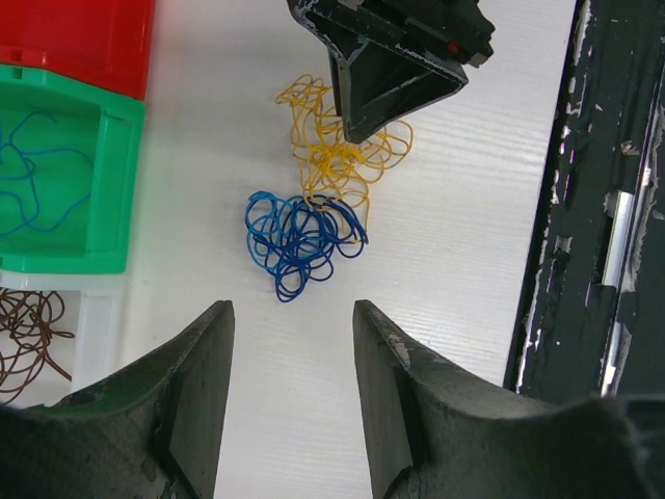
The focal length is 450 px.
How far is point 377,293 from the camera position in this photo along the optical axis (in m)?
0.34

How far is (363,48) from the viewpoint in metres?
0.21

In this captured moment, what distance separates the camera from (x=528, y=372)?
0.35m

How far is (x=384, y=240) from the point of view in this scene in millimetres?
340

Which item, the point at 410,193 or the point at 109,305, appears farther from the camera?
the point at 410,193

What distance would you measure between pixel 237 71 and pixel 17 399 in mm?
296

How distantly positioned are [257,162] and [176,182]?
0.06 meters

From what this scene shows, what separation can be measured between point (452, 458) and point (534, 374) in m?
0.33

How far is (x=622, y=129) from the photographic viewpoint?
34.2 cm

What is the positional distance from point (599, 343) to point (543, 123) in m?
0.17

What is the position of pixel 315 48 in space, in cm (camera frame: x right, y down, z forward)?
(-1.3, -14.8, 33.0)

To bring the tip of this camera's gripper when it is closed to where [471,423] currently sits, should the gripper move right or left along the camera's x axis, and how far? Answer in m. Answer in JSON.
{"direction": "right", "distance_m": 0.029}

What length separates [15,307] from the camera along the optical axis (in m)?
0.31

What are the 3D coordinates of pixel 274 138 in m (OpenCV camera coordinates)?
(-0.043, -0.082, 0.332)

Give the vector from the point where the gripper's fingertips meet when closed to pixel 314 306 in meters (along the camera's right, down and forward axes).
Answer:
(-0.001, 0.024, 0.191)

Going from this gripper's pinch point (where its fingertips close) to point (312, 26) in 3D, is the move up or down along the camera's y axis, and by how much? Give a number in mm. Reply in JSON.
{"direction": "up", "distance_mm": 110}

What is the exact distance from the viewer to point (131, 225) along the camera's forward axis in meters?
0.33

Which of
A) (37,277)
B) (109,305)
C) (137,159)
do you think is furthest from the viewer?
(137,159)

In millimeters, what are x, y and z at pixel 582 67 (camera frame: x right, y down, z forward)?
(181, -133, 339)

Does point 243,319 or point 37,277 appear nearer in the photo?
point 37,277

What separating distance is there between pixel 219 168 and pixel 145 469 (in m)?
0.29

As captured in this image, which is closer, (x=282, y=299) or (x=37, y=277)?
(x=37, y=277)

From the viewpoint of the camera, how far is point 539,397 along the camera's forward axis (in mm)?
349

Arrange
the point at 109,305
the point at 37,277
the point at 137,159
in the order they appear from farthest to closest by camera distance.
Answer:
the point at 137,159, the point at 109,305, the point at 37,277

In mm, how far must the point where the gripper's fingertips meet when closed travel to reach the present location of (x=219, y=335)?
35

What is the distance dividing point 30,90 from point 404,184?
0.26 metres

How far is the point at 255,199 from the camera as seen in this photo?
1.091 feet
